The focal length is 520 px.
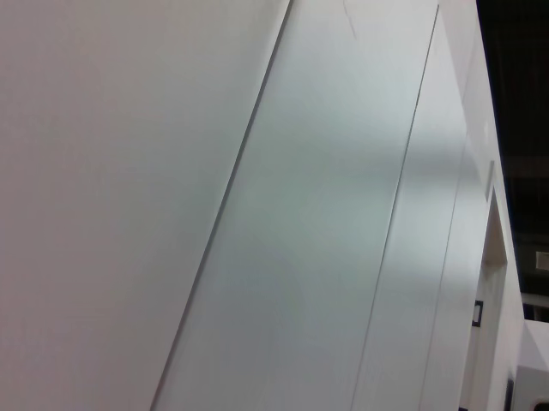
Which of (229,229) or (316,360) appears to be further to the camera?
(316,360)

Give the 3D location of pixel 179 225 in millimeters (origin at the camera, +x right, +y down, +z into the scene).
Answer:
(-58, 12, 342)

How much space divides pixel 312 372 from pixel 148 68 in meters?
0.351

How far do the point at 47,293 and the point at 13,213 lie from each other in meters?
0.045

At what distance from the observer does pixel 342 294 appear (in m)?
0.584

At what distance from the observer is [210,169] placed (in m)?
0.367

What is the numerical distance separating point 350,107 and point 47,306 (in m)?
0.398

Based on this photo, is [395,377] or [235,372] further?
[395,377]

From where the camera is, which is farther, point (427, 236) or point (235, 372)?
point (427, 236)

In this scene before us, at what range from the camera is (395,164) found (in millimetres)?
723

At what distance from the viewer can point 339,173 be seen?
55.6 cm

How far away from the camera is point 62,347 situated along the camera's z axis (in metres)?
0.272

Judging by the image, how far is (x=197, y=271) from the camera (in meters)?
0.361

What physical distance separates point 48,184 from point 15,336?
0.243 feet

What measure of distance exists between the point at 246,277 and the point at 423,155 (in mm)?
523

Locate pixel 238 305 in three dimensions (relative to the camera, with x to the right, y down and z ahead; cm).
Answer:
(-2.4, 7.6, 40.3)

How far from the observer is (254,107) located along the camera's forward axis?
0.407 m

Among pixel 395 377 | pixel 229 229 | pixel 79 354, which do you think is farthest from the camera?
pixel 395 377

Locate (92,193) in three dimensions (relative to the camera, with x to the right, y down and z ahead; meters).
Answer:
(-0.095, -0.008, 0.282)

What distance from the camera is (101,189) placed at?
0.287m

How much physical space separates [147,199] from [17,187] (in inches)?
3.27

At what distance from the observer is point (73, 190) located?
271 millimetres

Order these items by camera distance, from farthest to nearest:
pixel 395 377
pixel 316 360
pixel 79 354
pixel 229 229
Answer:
1. pixel 395 377
2. pixel 316 360
3. pixel 229 229
4. pixel 79 354
